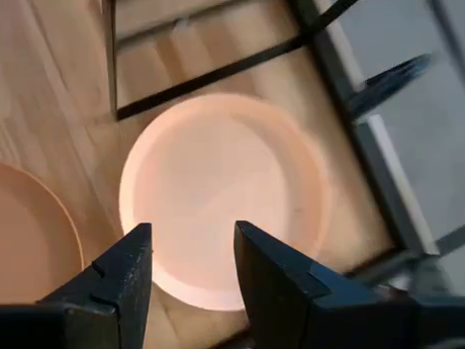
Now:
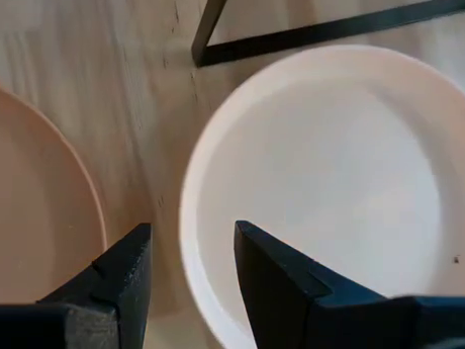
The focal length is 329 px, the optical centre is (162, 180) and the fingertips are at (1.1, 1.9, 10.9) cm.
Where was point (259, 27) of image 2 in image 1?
[151, 88]
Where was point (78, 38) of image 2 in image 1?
[38, 117]
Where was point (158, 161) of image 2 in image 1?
[103, 187]
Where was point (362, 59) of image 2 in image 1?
[219, 100]
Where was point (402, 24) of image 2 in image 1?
[242, 71]
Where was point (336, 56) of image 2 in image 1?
[202, 100]
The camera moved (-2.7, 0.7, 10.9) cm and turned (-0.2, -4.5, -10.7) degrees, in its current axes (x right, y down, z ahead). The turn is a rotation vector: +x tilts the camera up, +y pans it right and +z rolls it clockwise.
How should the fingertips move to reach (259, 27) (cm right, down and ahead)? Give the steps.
Same point in image 1: (151, 88)
Lens distortion: small
Corrected for the turn = (151, 88) rotated by (0.2, 4.5, 10.7) degrees = (194, 89)
Parallax in x = 194 - 259 = -65 px
Pixels from centre = 194 - 162 = 32 px
Depth = (focal length * move right - pixels from centre * move ahead) / parallax = (329 * (-2.7) - 32 * 10.9) / (-65) = (-888.3 - 348.8) / (-65) = -1237.1 / (-65) = 19.0 cm
Right of the camera = (x - centre x) * depth / focal length = (259 - 162) * 19.0 / 329 = 5.6 cm
Down from the camera = (y - centre y) * depth / focal length = (27 - 180) * 19.0 / 329 = -8.8 cm
From the fingertips = (right, down, depth) - fingertips = (5.6, -8.8, 19.0) - (1.1, 1.9, 10.9) = (4.5, -10.7, 8.1) cm
Between the fingers? no
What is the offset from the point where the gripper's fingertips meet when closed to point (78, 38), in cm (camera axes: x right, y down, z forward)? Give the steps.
Same point in image 1: (38, 117)
Lens distortion: small
Corrected for the turn = (38, 117) rotated by (0.2, 4.5, 10.7) degrees = (80, 98)
Parallax in y = 98 - 38 = 60 px
Pixels from centre = 98 - 180 = -82 px
Depth = (focal length * move down - pixels from centre * move ahead) / parallax = (329 * 0.7 - (-82) * 10.9) / 60 = (230.3 - (-893.8)) / 60 = 1124.1 / 60 = 18.7 cm
Right of the camera = (x - centre x) * depth / focal length = (78 - 162) * 18.7 / 329 = -4.8 cm
Down from the camera = (y - centre y) * depth / focal length = (38 - 180) * 18.7 / 329 = -8.1 cm
From the fingertips = (right, down, depth) - fingertips = (-4.8, -8.1, 18.7) - (1.1, 1.9, 10.9) = (-5.9, -10.0, 7.8) cm
Between the fingers? no
